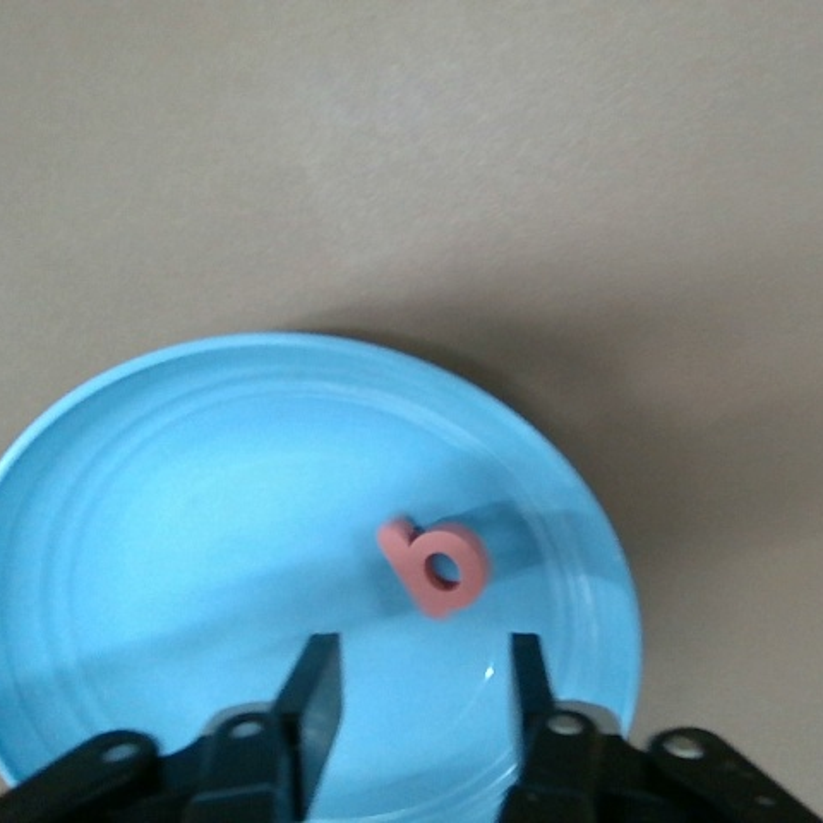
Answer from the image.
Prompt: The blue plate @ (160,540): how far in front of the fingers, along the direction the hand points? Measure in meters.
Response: About 0.039 m

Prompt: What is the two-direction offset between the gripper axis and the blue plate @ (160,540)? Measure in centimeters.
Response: Left: 8.2 cm, then up: 2.2 cm

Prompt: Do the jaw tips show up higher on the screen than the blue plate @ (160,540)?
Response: No

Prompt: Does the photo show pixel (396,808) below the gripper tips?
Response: Yes

